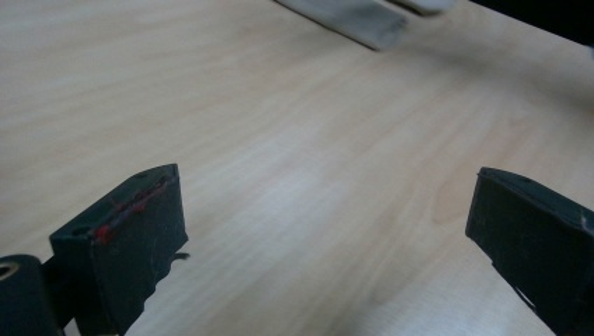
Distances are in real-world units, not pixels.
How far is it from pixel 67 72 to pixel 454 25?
37.8 centimetres

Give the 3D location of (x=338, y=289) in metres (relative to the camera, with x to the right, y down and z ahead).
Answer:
(0.018, 0.052, 0.130)

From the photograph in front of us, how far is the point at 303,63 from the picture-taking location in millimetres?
251

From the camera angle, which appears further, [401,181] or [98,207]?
[401,181]

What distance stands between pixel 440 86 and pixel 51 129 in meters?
0.276

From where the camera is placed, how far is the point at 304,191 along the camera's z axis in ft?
0.535

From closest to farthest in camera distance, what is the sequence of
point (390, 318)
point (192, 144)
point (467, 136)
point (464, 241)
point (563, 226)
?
point (563, 226), point (390, 318), point (464, 241), point (192, 144), point (467, 136)

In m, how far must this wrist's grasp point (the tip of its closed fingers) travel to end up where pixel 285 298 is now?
0.050

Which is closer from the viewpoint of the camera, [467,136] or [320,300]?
[320,300]

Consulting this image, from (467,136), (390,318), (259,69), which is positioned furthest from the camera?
(259,69)

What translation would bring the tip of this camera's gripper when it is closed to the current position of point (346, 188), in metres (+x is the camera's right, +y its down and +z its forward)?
(0.018, 0.004, 0.054)

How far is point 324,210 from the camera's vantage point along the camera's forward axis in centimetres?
15.6

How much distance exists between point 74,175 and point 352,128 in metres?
0.160

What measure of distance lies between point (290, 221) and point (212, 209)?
1.53 inches

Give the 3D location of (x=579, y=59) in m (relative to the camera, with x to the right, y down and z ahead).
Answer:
(0.302, -0.117, 0.324)

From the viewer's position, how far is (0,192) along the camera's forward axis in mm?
141

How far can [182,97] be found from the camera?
203mm

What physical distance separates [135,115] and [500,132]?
0.251m

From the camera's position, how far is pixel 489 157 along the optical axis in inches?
7.88

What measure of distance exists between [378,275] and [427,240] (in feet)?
0.114

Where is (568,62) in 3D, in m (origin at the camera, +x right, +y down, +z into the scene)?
(0.284, -0.111, 0.316)

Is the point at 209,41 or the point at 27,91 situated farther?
the point at 209,41

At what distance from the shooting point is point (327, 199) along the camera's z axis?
0.528 feet

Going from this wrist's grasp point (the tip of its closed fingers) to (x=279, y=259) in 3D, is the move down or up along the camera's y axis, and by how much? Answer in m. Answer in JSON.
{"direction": "down", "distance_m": 0.033}

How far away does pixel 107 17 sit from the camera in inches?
10.38

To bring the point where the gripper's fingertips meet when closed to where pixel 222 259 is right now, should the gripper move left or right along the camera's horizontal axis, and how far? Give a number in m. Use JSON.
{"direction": "left", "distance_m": 0.042}

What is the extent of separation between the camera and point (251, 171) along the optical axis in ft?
0.551
